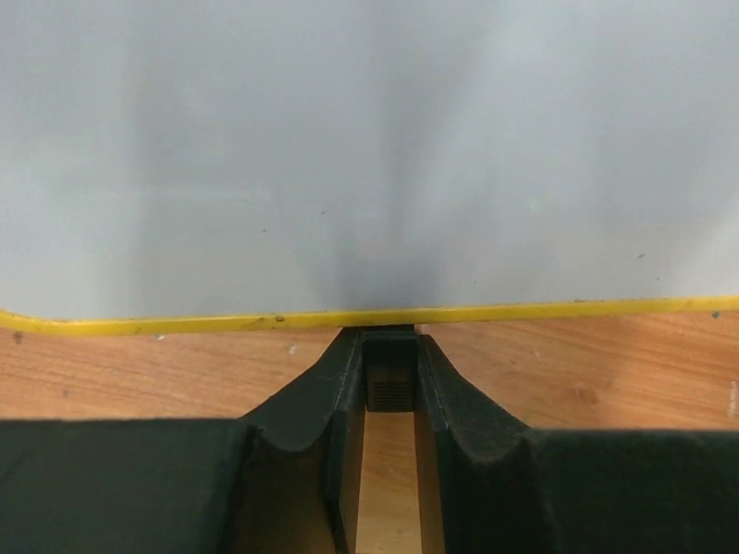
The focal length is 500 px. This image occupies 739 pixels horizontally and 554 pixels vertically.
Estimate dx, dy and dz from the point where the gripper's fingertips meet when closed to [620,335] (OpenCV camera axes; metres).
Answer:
(0.074, -0.001, 0.005)

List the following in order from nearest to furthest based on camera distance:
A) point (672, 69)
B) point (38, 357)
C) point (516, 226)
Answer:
point (672, 69), point (516, 226), point (38, 357)

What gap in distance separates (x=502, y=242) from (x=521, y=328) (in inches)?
1.41

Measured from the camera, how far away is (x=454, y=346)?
0.501 feet

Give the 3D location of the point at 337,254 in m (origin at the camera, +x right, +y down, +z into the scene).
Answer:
(-0.008, -0.006, 0.133)

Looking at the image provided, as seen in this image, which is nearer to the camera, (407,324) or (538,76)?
(538,76)

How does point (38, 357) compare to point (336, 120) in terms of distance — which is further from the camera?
point (38, 357)

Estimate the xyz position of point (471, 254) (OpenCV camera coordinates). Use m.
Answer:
(0.028, -0.006, 0.134)

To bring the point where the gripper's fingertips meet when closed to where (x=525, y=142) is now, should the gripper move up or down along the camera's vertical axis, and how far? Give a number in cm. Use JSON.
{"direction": "up", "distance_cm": 4.9}

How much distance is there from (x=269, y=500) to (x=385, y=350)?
0.300 feet

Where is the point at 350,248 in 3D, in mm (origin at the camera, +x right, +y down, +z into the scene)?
(-5, -7, 131)

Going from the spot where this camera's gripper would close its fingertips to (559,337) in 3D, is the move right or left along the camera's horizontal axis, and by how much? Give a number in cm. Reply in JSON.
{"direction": "right", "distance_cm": 5.3}

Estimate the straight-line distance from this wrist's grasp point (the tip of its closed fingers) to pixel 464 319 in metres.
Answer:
0.024

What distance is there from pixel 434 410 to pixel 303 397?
0.080 ft

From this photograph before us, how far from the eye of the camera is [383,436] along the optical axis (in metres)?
0.150

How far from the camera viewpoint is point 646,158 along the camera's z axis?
0.111 m

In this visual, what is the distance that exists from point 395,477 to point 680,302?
10.4cm

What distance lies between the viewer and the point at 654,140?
107 mm

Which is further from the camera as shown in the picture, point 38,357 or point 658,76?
point 38,357

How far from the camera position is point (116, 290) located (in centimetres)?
14.2

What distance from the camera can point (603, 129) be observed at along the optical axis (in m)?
0.105

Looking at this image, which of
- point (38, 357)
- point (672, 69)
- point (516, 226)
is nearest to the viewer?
point (672, 69)

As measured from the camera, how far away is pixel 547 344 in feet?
0.504

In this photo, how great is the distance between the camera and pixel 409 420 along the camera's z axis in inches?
5.94

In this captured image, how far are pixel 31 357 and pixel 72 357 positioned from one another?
1.1 centimetres

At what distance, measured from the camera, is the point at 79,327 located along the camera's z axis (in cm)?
14.8

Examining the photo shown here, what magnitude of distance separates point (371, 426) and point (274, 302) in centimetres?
4.7
